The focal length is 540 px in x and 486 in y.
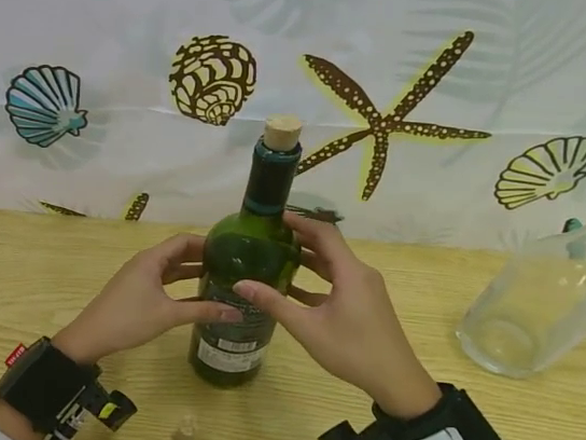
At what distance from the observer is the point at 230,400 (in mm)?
521

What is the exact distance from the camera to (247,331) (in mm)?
441

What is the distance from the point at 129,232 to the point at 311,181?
9.06 inches

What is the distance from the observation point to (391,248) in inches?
28.72

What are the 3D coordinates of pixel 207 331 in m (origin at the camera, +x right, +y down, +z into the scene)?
(-0.071, 0.104, 0.452)

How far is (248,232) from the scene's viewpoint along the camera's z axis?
39.2cm

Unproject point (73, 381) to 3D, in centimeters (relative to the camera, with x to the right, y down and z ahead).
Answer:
(-15.0, 12.5, 35.0)

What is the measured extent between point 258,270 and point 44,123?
0.306m

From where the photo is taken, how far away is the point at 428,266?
71.0 centimetres

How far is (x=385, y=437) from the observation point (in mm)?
365

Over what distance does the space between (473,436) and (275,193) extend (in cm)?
19.5

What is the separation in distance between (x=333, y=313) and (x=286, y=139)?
129 mm

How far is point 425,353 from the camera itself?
61.4 cm

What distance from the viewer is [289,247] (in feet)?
1.351

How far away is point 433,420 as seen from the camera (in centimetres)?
34.1

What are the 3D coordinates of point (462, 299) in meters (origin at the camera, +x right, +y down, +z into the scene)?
(0.183, 0.099, 0.672)
